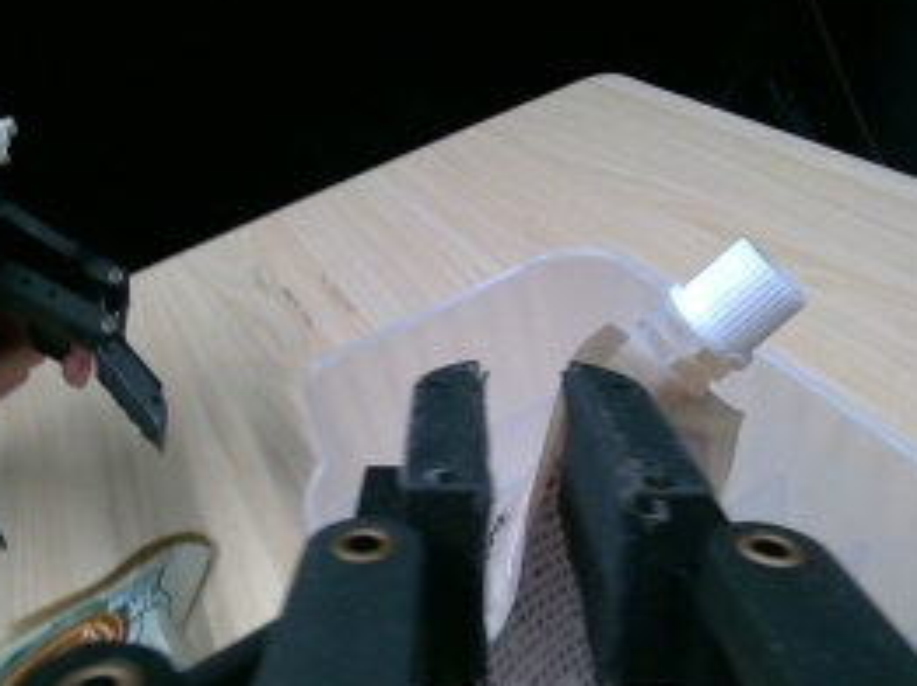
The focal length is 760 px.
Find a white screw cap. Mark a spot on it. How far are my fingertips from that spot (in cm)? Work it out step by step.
Where the fingertips would meet: pixel (507, 412), depth ≈ 11.2 cm
White screw cap: pixel (740, 302), depth ≈ 13.5 cm
Forward = object depth - fingertip depth = 13.5 - 11.2 = 2.3 cm
Right of the fingertips ≈ 4.3 cm
Down from the fingertips ≈ -1.8 cm
Straight-line distance = sqrt(forward^2 + right^2 + down^2) = sqrt(2.3^2 + 4.3^2 + (-1.8)^2) = 5.2 cm
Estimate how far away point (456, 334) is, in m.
0.290
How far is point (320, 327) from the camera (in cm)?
45.0
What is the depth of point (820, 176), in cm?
45.9
